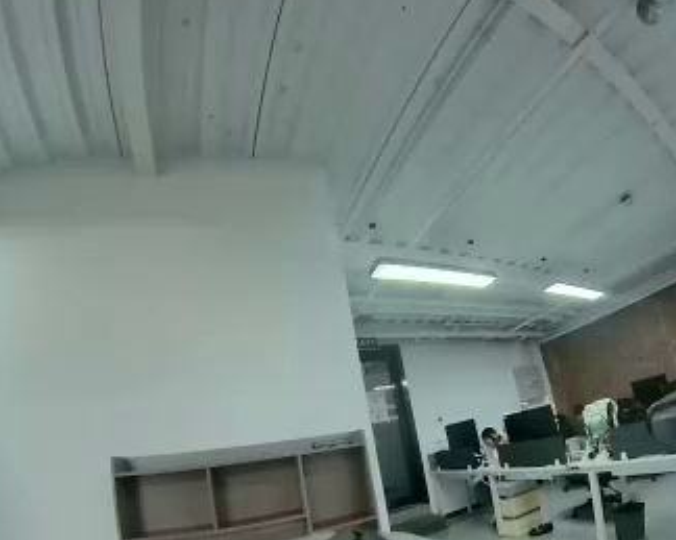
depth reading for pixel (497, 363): 15.5 feet
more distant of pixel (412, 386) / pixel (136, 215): pixel (412, 386)
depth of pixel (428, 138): 6.4 feet
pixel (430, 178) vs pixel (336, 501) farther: pixel (430, 178)
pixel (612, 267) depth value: 11.7 feet
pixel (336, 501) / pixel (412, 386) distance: 10.8 feet
